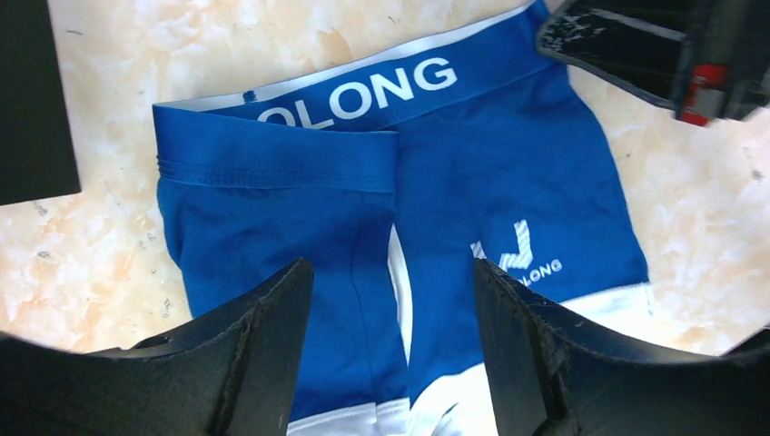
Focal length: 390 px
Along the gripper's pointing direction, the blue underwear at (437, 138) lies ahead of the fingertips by 8.0cm.
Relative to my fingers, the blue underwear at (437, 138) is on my right.
